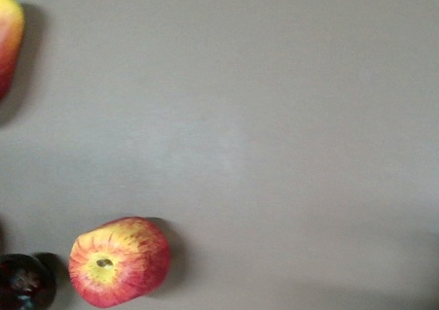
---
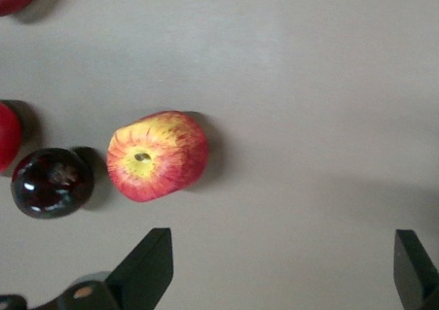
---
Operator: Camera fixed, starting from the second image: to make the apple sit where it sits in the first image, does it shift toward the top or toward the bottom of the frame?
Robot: toward the bottom
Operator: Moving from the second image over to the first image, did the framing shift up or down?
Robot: up
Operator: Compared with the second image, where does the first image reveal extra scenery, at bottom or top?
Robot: top
